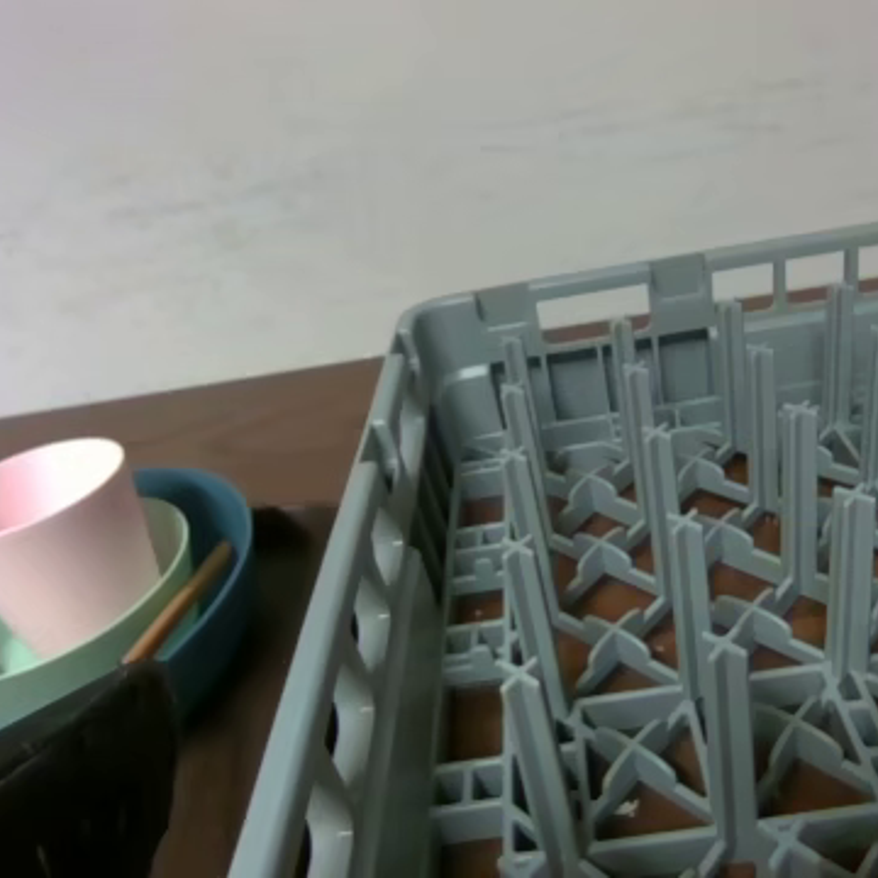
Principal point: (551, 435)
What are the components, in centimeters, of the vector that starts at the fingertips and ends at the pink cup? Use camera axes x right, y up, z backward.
(-19.9, 0.0, -20.8)

